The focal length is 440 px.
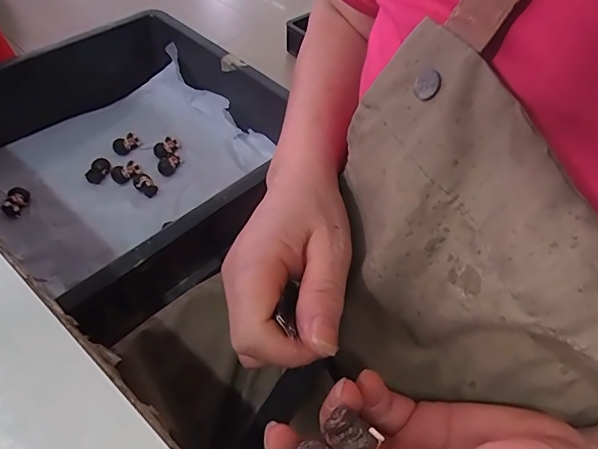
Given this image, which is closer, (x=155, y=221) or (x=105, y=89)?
(x=155, y=221)

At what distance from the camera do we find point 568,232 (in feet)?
0.474

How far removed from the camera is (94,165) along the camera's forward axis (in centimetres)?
65.2

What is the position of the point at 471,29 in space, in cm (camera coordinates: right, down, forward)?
(6.7, -7.6, 16.7)

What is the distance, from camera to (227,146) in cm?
69.8

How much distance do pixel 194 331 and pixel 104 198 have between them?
33.7 centimetres

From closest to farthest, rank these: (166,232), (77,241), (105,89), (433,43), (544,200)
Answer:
(544,200)
(433,43)
(166,232)
(77,241)
(105,89)

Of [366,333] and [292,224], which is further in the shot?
[366,333]

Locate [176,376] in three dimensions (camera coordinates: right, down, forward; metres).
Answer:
(-0.103, 0.128, 0.378)

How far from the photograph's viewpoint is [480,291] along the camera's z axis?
18.1 cm

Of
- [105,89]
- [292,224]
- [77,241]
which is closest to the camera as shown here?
[292,224]

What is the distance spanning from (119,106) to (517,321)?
739 mm

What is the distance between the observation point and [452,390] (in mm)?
225

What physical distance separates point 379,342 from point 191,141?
0.537 meters

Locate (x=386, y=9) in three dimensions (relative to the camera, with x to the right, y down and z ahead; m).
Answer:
(0.043, -0.106, 0.215)

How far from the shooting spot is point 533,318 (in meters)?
0.167

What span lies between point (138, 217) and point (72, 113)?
24.0 centimetres

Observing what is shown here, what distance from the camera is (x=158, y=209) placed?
62.9 cm

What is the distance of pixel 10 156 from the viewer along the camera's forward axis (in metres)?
0.676

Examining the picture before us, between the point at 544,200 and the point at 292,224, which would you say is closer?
the point at 544,200

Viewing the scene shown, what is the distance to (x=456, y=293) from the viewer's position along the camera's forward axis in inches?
7.61

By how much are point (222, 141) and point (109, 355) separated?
1.715 feet
